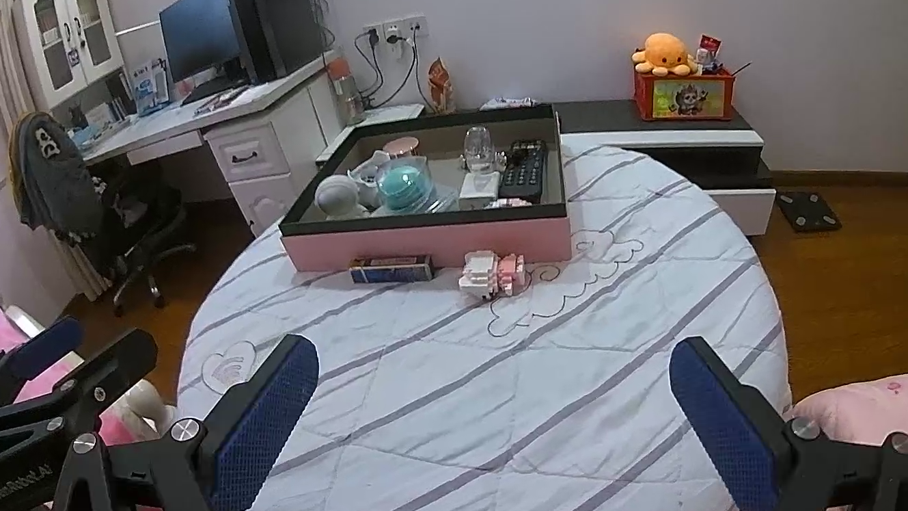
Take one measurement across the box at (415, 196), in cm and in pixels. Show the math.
True size ~ 30.4 cm
Opposite edges: (290, 209), (563, 181)
Size in pixels = sqrt((563 - 290)**2 + (209 - 181)**2) = 274 px
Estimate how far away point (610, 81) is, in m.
1.455
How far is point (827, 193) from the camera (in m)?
1.451
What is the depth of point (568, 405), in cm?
25.3
